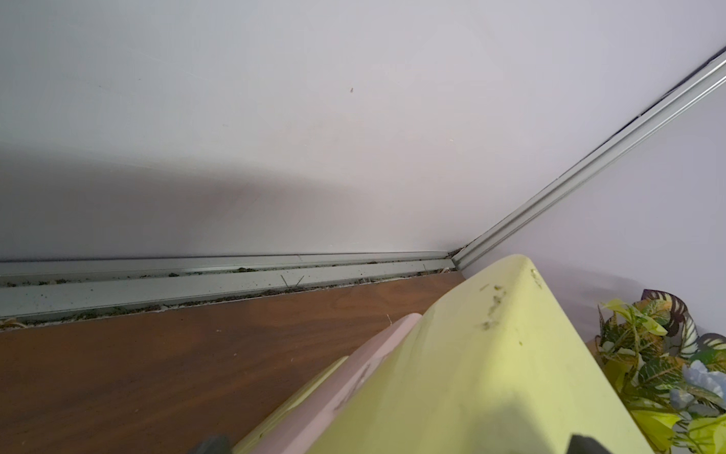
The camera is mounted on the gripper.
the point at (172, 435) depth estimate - 236 mm
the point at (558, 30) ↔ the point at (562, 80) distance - 82 mm
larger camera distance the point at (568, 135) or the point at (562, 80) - The point at (568, 135)
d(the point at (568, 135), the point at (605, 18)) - 203 mm
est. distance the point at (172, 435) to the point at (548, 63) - 419 mm
